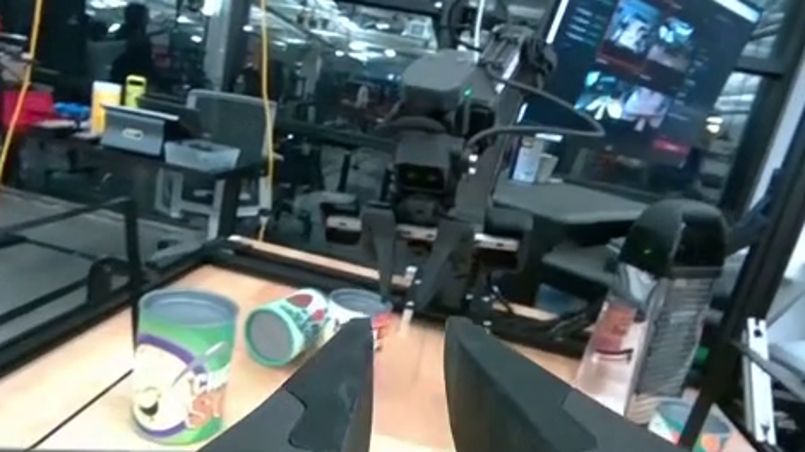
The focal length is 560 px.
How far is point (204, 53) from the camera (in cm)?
352.0
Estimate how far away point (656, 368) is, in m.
0.572
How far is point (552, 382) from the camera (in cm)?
7.6
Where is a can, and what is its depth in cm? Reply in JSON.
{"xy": [187, 315], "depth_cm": 36.6}
